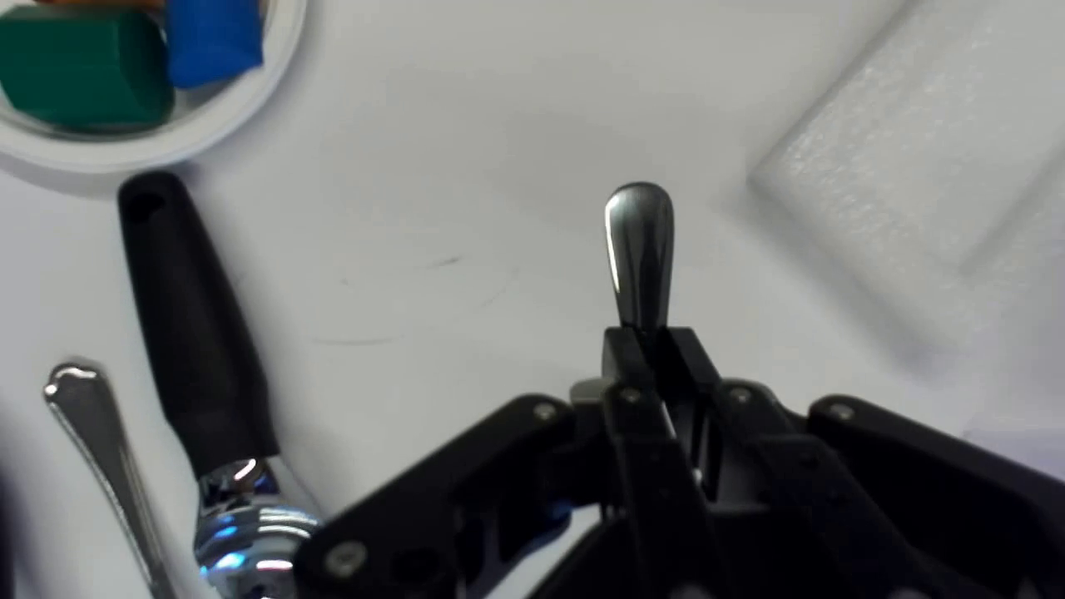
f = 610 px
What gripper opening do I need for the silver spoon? 18 mm, roughly.
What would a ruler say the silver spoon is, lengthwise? Maybe 41 mm.
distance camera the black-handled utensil The camera is 225 mm from the black-handled utensil.
